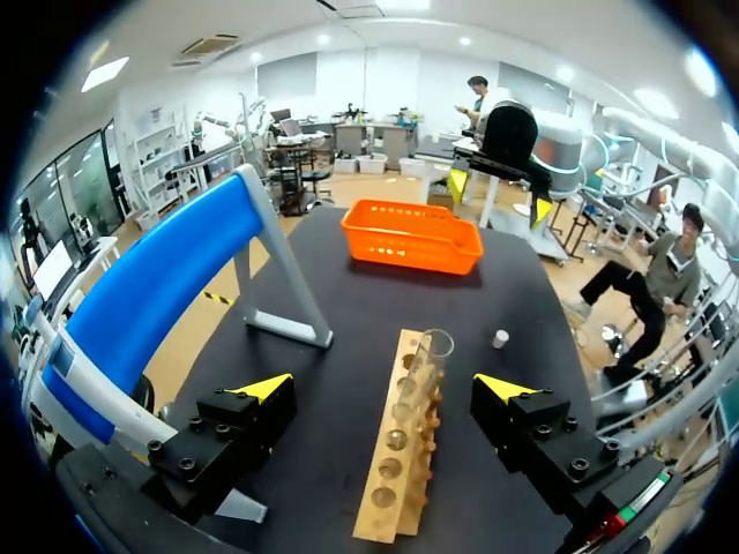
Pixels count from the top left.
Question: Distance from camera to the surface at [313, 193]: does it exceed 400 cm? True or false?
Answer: false

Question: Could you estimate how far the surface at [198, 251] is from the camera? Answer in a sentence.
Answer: The depth is 16.3 cm.

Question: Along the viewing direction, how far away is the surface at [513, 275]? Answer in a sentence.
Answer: It's about 53.0 cm away.

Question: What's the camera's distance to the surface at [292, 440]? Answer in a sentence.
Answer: That's 26.0 cm.

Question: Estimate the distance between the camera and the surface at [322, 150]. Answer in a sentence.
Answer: I'd say 410.5 cm.

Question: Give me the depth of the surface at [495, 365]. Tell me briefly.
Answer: Roughly 35.4 cm from the viewpoint.

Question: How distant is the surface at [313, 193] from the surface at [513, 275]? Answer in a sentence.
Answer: It's about 261.1 cm.

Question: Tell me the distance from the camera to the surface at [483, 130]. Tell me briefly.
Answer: 29.2 cm, roughly.

